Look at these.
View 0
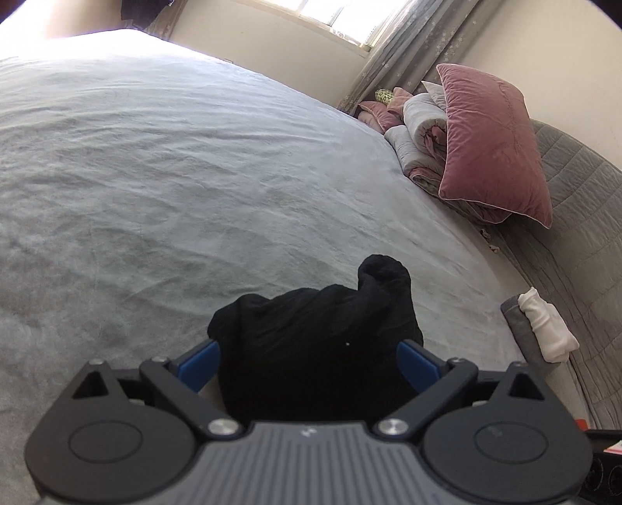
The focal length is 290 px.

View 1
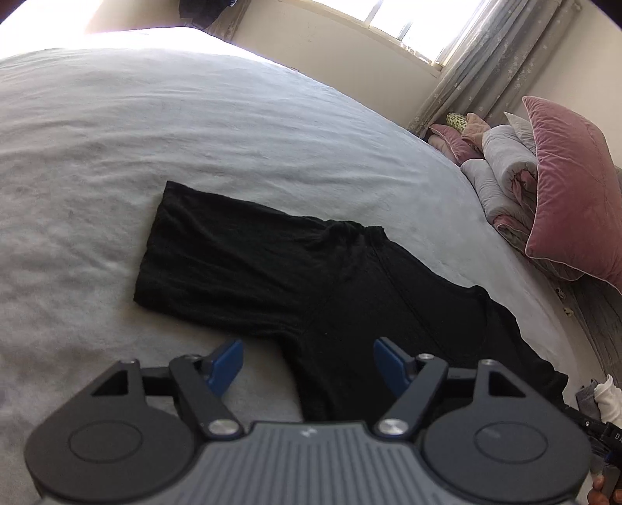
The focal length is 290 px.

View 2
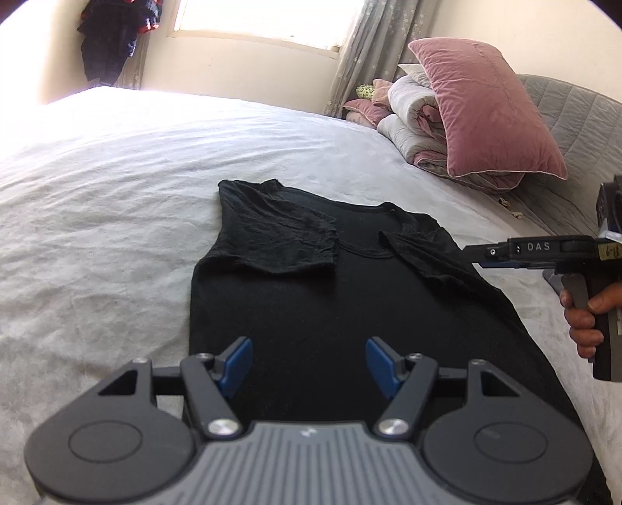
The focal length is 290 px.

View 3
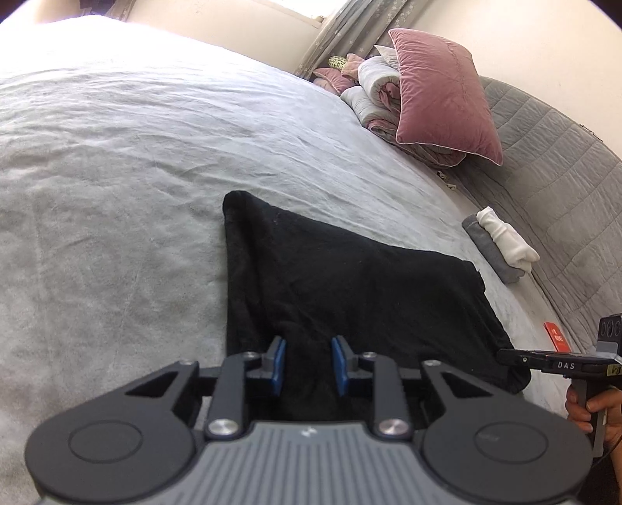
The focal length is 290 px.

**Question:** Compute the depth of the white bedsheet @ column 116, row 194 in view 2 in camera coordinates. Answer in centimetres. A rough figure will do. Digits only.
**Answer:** 29

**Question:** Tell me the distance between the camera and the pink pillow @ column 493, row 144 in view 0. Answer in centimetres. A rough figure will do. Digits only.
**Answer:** 69

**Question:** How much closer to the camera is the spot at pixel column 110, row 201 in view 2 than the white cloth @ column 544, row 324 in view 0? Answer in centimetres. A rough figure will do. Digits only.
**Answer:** 16

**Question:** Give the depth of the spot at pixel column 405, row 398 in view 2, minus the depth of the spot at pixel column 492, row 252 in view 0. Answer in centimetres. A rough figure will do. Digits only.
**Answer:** -76

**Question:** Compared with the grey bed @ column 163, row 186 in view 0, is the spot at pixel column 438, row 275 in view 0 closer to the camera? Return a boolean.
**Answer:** false

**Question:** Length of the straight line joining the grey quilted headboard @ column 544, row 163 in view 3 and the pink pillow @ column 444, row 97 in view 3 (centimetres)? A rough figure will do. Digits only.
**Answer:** 50

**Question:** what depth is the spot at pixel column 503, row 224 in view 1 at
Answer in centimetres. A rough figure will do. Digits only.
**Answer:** 73

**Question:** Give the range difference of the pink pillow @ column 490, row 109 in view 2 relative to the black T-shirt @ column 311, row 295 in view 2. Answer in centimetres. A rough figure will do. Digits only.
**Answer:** 37

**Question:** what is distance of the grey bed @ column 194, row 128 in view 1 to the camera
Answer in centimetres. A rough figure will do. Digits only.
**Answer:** 32

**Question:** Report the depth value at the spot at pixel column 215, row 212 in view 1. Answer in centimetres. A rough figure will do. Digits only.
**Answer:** 23

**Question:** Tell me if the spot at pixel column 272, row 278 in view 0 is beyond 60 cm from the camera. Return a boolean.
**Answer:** false

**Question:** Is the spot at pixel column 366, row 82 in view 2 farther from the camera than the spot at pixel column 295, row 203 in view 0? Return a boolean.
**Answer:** true

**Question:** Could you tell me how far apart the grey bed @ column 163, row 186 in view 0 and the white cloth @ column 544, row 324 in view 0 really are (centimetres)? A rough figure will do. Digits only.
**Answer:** 67

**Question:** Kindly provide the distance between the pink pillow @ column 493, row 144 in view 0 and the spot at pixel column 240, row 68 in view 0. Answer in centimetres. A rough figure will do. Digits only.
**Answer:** 111

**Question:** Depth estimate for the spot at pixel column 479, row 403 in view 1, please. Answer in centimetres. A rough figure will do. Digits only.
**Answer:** 6

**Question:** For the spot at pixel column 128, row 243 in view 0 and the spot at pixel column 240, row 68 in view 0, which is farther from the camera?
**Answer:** spot at pixel column 240, row 68 in view 0

